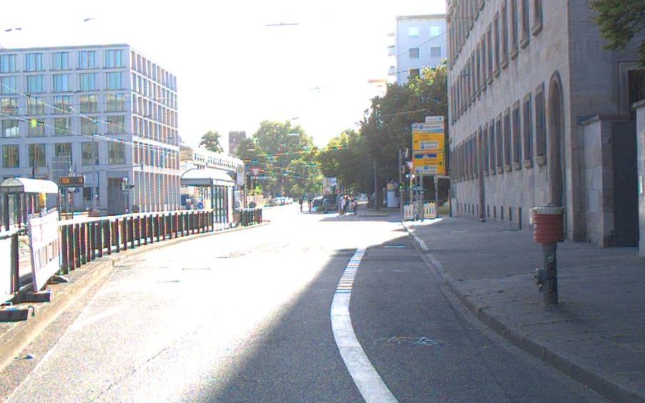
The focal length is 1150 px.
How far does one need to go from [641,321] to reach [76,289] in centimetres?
915

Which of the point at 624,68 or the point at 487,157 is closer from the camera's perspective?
the point at 624,68

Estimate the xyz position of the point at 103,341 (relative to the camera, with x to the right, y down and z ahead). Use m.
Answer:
(-2.42, 1.46, 12.59)

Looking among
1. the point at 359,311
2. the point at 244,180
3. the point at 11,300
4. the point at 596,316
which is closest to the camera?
the point at 596,316

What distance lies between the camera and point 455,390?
31.1ft

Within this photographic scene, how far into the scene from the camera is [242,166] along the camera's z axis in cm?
7022

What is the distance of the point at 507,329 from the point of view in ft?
45.0

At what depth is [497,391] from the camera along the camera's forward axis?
9.50m

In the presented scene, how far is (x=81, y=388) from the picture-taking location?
9.48 m

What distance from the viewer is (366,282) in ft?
67.8

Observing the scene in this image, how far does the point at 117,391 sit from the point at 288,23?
45.0m

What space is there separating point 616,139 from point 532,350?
59.7ft

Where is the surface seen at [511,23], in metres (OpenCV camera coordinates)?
(7.28, -6.54, 45.11)

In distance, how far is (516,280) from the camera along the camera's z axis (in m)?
18.8

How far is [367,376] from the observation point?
33.2 feet

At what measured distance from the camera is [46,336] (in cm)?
1292

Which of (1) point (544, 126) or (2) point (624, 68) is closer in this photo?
(2) point (624, 68)

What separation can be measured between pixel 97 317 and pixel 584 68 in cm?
2031

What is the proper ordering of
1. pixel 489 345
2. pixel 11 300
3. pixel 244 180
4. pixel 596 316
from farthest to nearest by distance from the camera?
pixel 244 180 → pixel 11 300 → pixel 596 316 → pixel 489 345

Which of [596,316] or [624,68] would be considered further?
[624,68]

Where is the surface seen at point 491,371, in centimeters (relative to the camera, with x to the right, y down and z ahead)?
(153, 148, 1061)

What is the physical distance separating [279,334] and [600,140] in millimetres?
18404

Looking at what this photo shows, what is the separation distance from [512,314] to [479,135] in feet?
159
